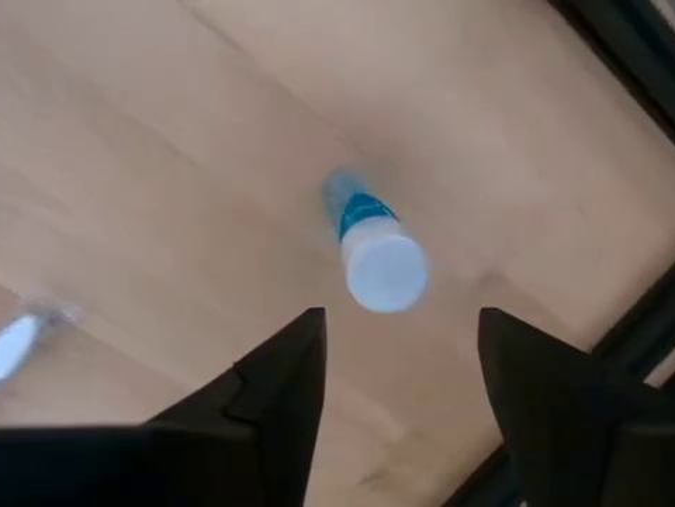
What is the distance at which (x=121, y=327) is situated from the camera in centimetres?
21.1

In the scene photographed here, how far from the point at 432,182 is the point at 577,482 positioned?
151 mm

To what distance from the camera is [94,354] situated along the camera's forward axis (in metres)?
0.21

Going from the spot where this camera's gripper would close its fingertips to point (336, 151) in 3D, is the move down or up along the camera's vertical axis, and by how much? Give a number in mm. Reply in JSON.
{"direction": "up", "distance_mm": 61}

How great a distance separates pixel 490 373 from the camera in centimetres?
9.6

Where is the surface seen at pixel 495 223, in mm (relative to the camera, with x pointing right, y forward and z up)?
(74, 210, 14)

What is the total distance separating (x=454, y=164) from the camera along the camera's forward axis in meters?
0.20

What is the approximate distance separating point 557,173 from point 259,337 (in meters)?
0.16

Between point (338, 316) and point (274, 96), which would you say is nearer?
point (274, 96)

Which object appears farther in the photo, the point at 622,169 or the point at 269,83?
the point at 622,169

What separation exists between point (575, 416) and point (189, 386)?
0.635 feet

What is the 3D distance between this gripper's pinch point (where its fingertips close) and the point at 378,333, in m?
0.12

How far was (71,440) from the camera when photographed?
0.04 m

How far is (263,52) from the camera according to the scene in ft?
0.59

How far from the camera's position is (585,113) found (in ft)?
0.65

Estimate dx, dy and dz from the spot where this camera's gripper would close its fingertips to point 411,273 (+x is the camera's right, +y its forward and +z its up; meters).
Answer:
(0.003, 0.013, 0.012)

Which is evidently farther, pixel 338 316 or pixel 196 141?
pixel 338 316

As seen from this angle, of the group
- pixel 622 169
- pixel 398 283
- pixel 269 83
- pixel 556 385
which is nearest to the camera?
pixel 556 385

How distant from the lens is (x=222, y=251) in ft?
0.67

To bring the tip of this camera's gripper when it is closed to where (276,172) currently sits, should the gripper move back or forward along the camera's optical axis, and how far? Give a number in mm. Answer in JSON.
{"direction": "forward", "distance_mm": 87}

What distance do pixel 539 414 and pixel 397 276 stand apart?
0.05 m

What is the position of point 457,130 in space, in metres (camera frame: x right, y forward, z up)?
(0.053, 0.196, 0.054)

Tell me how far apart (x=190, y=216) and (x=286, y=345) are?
0.431ft

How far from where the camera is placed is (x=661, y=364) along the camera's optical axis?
0.751ft

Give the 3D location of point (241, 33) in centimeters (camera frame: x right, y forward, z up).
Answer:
(-3.7, 17.8, 8.6)

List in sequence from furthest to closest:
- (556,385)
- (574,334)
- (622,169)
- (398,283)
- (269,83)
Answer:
1. (574,334)
2. (622,169)
3. (269,83)
4. (398,283)
5. (556,385)

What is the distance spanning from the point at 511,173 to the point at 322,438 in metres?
0.16
